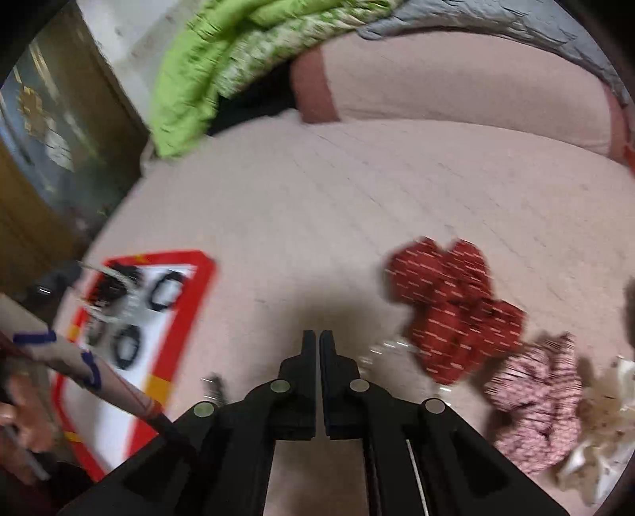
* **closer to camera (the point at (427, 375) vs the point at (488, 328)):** the point at (488, 328)
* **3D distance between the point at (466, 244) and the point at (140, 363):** 30.6 centimeters
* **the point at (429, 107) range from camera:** 32.2 centimeters
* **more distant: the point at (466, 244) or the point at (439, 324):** the point at (466, 244)
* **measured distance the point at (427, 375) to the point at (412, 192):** 17.6 centimeters
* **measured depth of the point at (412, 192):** 22.3 centimeters
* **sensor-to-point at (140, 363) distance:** 18.9 centimeters
